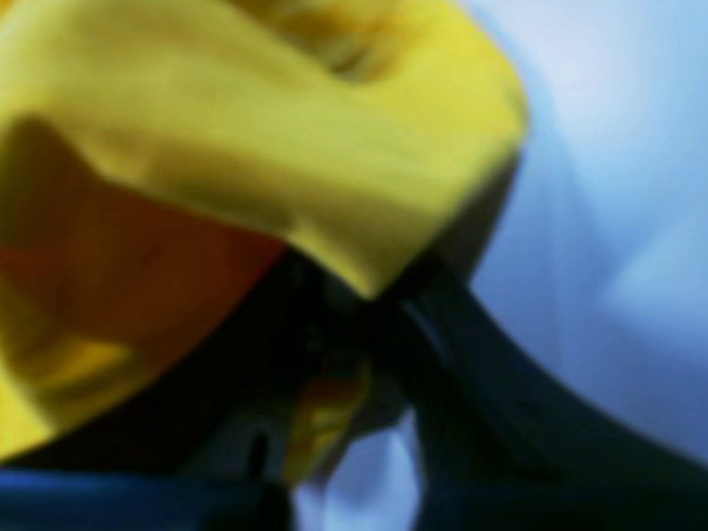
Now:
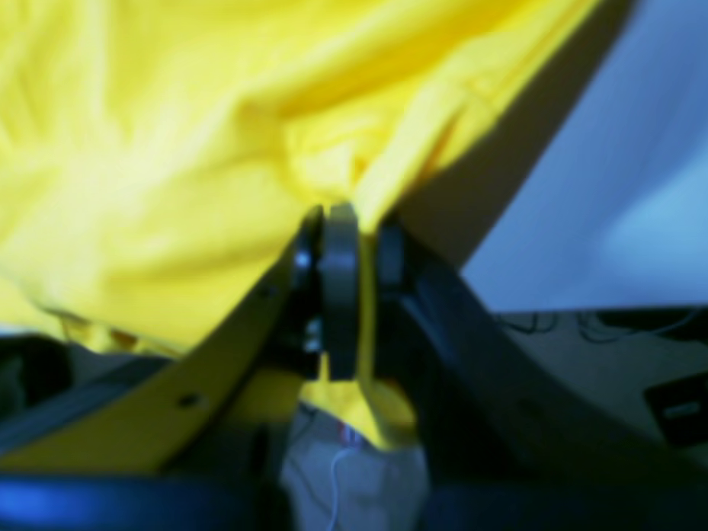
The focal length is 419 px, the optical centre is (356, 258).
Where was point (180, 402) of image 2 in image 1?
on the gripper
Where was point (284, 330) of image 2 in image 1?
on the gripper
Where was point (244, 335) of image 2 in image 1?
on the gripper
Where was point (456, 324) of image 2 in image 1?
on the gripper
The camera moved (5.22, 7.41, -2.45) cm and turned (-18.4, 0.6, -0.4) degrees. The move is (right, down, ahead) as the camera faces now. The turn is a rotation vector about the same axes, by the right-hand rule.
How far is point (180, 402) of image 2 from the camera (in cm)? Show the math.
Match in image 1: it moves with the camera, so can't triangulate
Estimated depth ≈ 5.8 cm
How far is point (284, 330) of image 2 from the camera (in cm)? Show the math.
Match in image 1: it moves with the camera, so can't triangulate
Estimated depth ≈ 7.9 cm
